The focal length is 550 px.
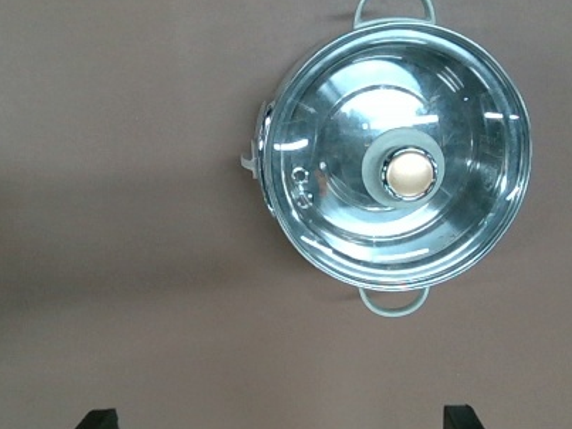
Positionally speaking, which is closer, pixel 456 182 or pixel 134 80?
pixel 456 182

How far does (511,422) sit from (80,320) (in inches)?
21.86

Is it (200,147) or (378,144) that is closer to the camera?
(378,144)

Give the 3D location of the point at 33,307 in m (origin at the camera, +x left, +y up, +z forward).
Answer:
(0.298, -0.110, 0.664)

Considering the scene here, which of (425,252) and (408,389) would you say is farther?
(408,389)

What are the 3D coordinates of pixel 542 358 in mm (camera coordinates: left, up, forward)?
(-323, -181, 668)

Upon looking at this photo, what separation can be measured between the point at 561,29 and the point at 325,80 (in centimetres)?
27.3

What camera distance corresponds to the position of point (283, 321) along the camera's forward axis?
0.66m

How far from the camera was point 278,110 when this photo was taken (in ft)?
1.57

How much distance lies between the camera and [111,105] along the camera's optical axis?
0.61 meters

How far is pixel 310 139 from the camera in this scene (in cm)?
56.5

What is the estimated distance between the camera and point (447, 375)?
67.6cm

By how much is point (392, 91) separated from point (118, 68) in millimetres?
292

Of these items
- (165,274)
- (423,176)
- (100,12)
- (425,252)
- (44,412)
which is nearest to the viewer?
(423,176)

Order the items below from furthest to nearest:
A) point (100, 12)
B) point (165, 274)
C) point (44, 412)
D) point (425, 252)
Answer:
point (44, 412)
point (165, 274)
point (100, 12)
point (425, 252)

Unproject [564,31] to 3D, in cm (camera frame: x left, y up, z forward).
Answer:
(-30.2, 19.9, 57.7)

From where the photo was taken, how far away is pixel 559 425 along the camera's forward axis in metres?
0.69

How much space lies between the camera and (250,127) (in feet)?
2.00

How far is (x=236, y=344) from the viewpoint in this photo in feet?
2.20

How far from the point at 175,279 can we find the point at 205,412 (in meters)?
0.18

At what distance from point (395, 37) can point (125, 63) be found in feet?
0.96

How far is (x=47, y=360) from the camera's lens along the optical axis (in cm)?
67.9

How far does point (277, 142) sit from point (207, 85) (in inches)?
5.89
